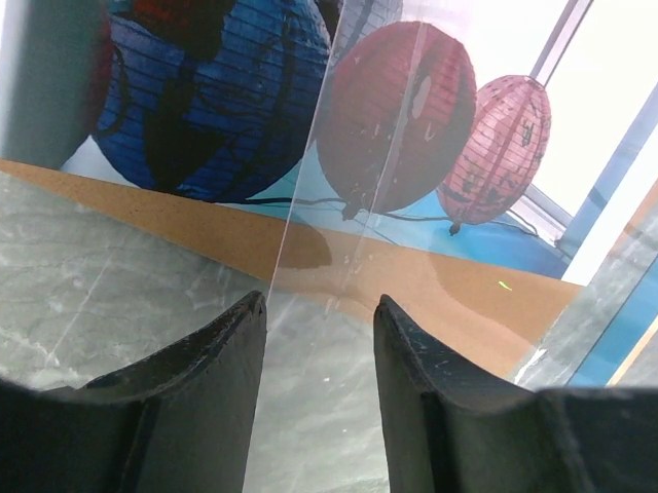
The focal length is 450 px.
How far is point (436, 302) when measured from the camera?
0.665ft

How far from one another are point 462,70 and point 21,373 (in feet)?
0.570

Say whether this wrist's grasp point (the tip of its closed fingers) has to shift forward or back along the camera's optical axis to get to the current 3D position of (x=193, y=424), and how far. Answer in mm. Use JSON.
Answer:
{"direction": "back", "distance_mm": 70}

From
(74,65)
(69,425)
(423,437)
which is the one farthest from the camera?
(74,65)

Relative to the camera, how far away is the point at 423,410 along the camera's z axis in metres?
0.072

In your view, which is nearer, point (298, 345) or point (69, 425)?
point (69, 425)

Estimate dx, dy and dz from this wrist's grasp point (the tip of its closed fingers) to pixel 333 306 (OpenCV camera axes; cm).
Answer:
(0.5, 0.6, 3.0)

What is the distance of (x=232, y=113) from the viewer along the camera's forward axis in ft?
0.408

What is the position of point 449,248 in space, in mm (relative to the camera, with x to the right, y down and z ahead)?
(51, 1, 188)

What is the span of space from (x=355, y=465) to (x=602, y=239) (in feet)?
0.610

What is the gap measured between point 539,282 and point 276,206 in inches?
6.14

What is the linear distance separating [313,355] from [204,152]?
0.337ft

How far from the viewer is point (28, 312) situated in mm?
132

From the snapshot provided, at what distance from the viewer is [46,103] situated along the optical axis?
0.348 ft

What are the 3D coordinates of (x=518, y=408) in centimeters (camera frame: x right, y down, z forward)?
(1.7, 1.4, 3.9)

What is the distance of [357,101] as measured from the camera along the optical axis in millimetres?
138

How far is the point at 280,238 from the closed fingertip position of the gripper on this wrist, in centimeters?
2.5

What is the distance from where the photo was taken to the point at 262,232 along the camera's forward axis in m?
0.147

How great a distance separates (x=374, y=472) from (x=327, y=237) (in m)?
0.178

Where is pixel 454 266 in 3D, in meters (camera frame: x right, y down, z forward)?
(0.056, 0.009, 0.195)

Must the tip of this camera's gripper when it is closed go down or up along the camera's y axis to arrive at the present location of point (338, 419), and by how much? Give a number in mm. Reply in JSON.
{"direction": "down", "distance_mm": 69}

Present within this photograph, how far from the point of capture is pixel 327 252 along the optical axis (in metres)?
0.162

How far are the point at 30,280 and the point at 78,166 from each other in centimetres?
3.9

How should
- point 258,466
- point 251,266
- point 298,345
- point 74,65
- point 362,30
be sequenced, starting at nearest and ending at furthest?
point 74,65 < point 362,30 < point 251,266 < point 298,345 < point 258,466

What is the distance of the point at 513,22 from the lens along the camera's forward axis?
0.147 meters

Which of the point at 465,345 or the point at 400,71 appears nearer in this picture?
the point at 400,71
